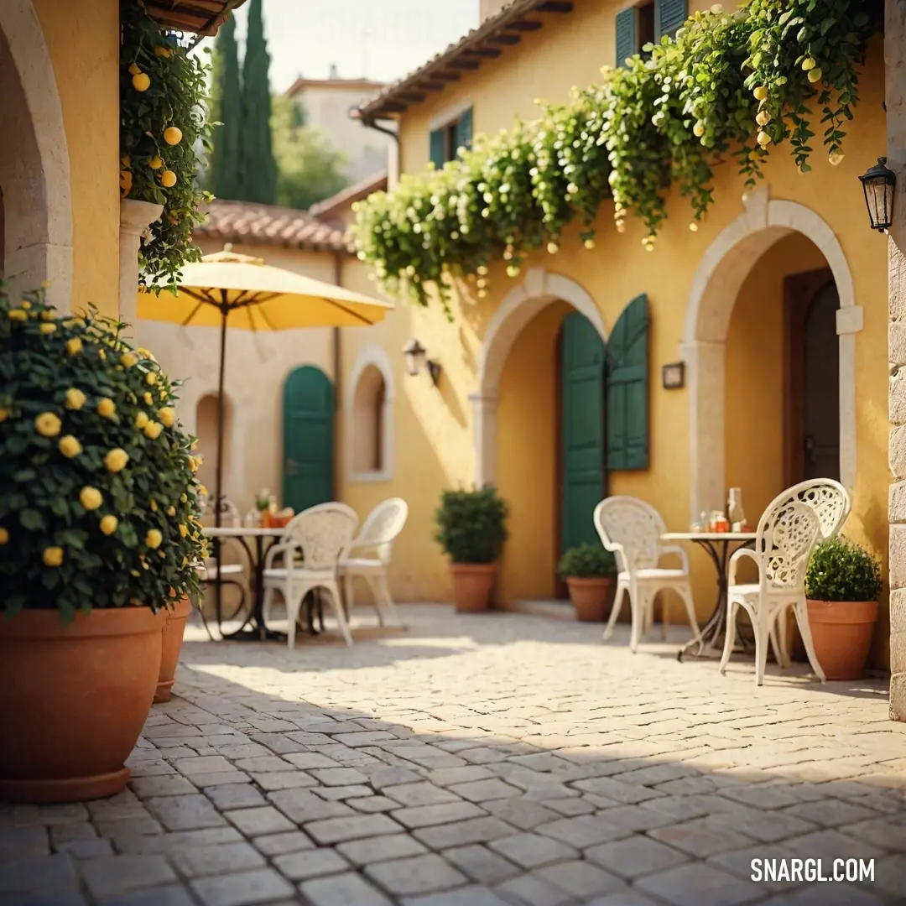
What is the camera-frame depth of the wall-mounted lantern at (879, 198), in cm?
491.4
